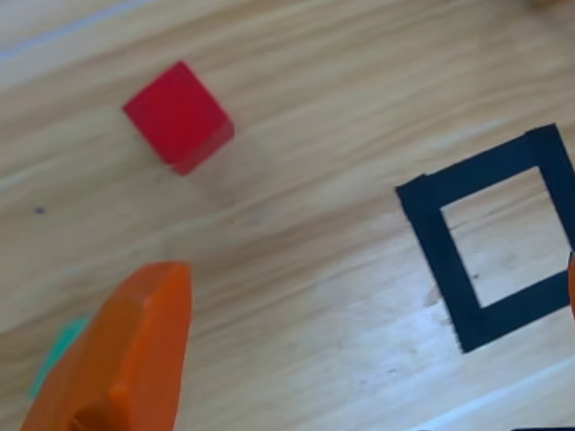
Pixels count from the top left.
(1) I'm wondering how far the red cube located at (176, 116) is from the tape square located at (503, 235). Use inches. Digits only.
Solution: 7.6
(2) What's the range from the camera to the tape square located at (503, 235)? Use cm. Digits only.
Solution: 37.3
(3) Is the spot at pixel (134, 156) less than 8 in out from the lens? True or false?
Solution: False.
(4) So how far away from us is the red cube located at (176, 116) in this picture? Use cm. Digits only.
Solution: 33.9
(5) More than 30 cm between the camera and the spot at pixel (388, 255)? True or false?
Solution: True.
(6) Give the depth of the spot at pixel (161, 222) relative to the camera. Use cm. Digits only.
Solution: 37.7
